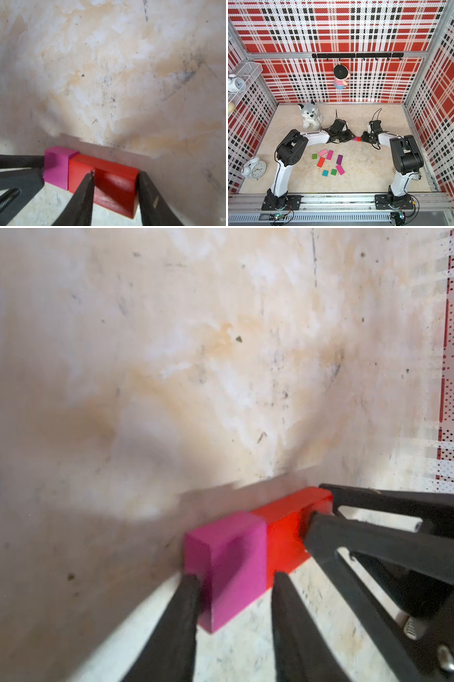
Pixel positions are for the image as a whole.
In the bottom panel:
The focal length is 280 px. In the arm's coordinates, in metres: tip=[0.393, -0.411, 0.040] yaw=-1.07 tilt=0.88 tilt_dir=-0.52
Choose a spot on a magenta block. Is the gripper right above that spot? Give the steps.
Magenta block: at (228, 553)
Spot straight below the gripper: (220, 580)
Gap right in the image ≈ 0.003 m
Gap up in the image ≈ 0.008 m
Image right, in the arm's axes = (cos(yaw), sin(yaw)) = (cos(-1.07), sin(-1.07)) = (0.480, -0.877)
Image up, in the arm's axes = (-sin(yaw), cos(yaw)) = (0.877, 0.480)
Move = gap right × image right + gap up × image up = 0.003 × (0.480, -0.877) + 0.008 × (0.877, 0.480) = (0.008, 0.001) m
New position = tip + move = (0.393, -0.411) + (0.008, 0.001) = (0.401, -0.410) m
Length of the move = √(0.008² + 0.001²) = 0.008 m
Lined up (within 0.02 m)? 0.008 < 0.02, so yes
